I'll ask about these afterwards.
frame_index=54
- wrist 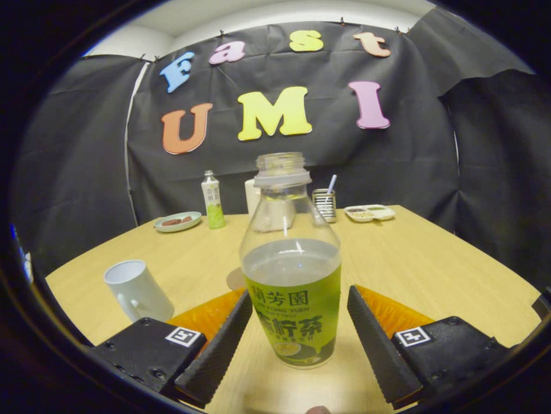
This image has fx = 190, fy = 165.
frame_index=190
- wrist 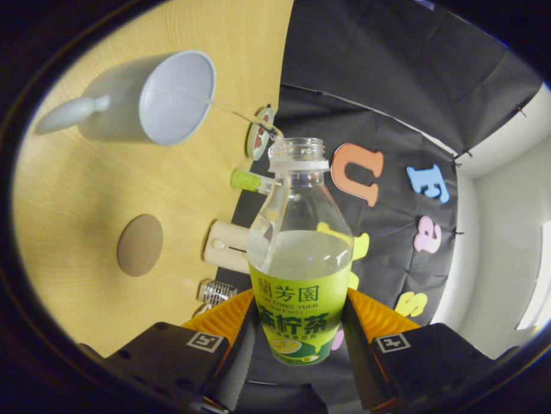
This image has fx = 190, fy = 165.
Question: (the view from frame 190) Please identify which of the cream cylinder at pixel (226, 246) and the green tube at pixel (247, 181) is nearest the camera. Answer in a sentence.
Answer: The cream cylinder is nearer.

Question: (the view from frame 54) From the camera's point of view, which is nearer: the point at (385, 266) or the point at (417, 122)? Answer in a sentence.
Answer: I'd say the point at (385, 266).

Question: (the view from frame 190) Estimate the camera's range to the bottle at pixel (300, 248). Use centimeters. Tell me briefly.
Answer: Approximately 8.9 centimeters.

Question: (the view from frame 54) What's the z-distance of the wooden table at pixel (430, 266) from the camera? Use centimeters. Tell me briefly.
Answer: Roughly 23.8 centimeters.

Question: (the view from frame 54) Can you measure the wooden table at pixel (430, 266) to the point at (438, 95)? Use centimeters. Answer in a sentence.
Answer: The distance is about 95.9 centimeters.

